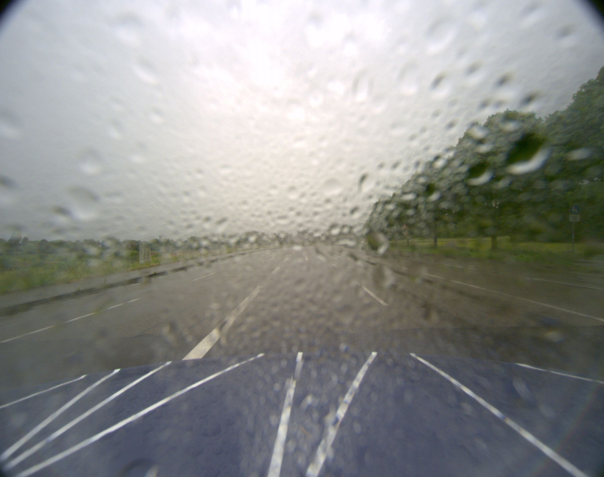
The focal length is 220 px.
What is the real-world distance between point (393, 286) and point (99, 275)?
14.1m

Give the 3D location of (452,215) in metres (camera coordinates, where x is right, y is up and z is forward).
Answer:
(18.75, 2.84, 27.45)

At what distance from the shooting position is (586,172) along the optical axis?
37.3ft

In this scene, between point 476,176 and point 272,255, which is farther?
point 272,255

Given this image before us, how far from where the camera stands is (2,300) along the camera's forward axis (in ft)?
23.5

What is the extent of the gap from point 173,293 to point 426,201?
27997 millimetres

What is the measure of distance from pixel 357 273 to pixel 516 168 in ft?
51.6

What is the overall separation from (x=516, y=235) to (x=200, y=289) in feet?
220

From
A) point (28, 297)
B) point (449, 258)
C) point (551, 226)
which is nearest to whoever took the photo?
point (28, 297)

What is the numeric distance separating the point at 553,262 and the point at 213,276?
56.2 ft

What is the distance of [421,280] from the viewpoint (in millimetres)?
8566

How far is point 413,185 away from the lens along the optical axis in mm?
29267

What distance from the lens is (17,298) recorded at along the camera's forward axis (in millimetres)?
7436

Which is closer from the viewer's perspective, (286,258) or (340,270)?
(340,270)

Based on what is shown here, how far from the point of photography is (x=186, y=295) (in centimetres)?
736

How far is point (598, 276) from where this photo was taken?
9026mm

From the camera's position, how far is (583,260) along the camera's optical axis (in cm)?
1283

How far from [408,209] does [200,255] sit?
86.3 feet

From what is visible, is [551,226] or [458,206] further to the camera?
[551,226]

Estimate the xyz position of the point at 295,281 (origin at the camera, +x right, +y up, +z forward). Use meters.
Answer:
(-0.28, -1.79, 9.15)

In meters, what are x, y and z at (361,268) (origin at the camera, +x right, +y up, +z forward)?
(3.30, -1.69, 12.13)

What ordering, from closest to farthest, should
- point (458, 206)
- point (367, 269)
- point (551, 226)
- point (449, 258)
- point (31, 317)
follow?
1. point (31, 317)
2. point (367, 269)
3. point (449, 258)
4. point (458, 206)
5. point (551, 226)

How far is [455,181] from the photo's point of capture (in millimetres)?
18920
